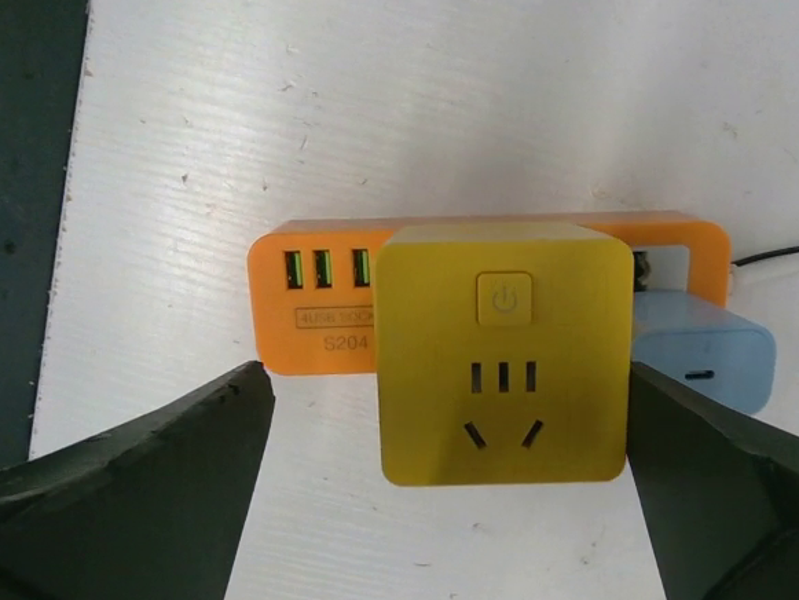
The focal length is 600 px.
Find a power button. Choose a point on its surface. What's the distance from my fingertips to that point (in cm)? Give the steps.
Where the fingertips would meet: at (444, 376), depth ≈ 14.9 cm
Power button: at (502, 286), depth ≈ 13.2 cm
Forward = object depth - fingertip depth = 13.2 - 14.9 = -1.7 cm
Right of the fingertips ≈ 1.3 cm
Down from the fingertips ≈ -2.2 cm
Straight-line distance = √(forward² + right² + down²) = √((-1.7)² + 1.3² + (-2.2)²) = 3.1 cm
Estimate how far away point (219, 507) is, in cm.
11.6
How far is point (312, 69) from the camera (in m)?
0.205
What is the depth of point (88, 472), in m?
0.080
